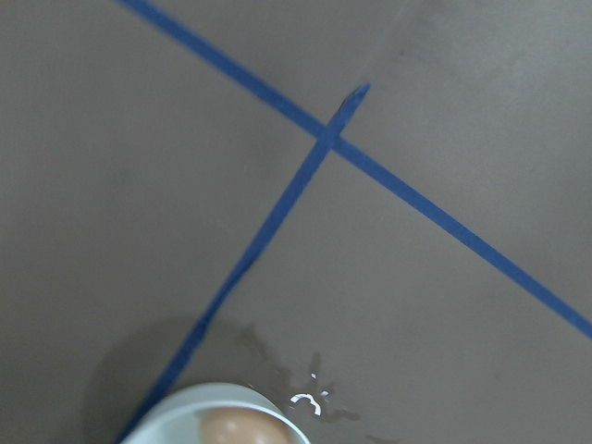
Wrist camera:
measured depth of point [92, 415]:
25.7 cm
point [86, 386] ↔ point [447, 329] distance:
23.6 cm
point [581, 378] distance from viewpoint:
33.1 cm
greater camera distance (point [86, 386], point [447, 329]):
Point [447, 329]
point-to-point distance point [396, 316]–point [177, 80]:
20.5 cm
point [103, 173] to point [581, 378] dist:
37.2 cm
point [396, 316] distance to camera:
29.3 cm
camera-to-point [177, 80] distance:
24.7 cm
